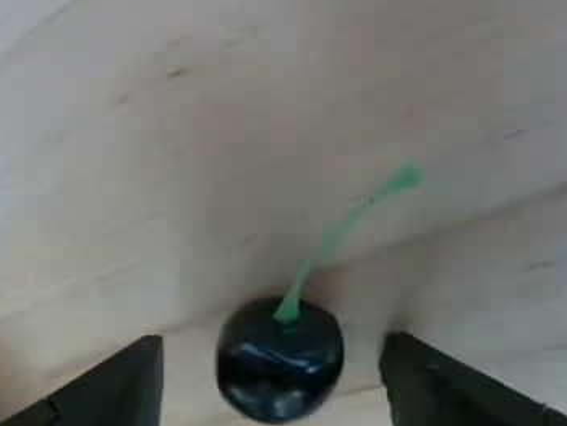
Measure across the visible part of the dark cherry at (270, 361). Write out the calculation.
True size ≈ 2.2 cm
Edges: (217, 361), (342, 361)
Size in pixels = 342 - 217 = 125 px
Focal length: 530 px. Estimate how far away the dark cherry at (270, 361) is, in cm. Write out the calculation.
Distance = focal length * true size / size in pixels = 530 * 2.2 / 125 = 9.3 cm
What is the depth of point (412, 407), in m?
0.089
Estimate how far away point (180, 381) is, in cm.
11.5
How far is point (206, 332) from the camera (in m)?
0.106
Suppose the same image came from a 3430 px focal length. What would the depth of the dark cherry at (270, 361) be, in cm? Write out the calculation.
Distance = focal length * true size / size in pixels = 3430 * 2.2 / 125 = 60.4 cm
